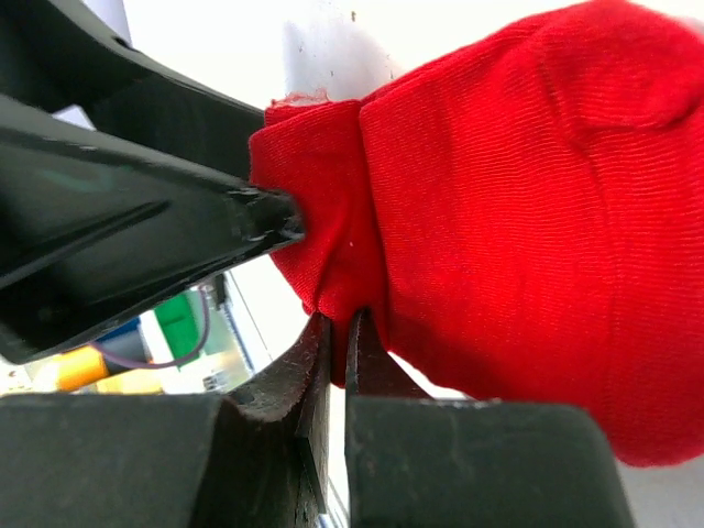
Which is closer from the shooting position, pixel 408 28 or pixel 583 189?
pixel 583 189

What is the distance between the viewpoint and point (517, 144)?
0.270 ft

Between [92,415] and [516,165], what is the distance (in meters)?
0.079

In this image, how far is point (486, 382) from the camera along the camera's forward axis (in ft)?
0.358

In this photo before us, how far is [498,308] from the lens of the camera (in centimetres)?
10.1

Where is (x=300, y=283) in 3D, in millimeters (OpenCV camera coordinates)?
(-18, 6, 129)

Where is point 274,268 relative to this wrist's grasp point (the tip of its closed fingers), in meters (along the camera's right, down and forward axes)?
(-0.050, -0.014, 0.126)

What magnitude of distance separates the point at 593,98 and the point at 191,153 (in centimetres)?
14.3

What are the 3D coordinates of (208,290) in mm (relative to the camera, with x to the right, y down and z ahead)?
(-166, 32, 471)

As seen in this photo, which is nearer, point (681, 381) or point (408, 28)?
point (681, 381)

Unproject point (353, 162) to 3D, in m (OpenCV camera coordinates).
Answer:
(-0.002, -0.028, 0.121)

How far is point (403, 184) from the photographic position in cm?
11.3

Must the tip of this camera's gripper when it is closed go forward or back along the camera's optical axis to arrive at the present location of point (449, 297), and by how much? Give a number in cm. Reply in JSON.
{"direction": "back", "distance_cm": 3.5}

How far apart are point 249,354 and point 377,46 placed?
36.5 cm

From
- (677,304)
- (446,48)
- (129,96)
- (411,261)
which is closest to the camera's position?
(677,304)

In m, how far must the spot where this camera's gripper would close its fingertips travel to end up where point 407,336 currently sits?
0.026

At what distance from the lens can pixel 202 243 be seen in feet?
0.385

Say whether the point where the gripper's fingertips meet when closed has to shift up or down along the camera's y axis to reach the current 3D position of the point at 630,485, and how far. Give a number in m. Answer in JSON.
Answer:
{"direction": "down", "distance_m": 0.029}

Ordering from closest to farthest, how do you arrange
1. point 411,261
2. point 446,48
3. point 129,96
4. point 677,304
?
point 677,304, point 446,48, point 411,261, point 129,96

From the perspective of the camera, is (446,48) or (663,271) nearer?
(663,271)

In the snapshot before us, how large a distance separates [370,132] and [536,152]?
48mm

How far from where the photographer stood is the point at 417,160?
0.350 ft

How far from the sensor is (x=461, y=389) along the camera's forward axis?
0.118 meters

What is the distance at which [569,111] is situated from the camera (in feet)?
0.228

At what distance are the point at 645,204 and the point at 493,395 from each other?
61mm

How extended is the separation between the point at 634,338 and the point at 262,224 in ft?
0.290

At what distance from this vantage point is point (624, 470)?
92 mm
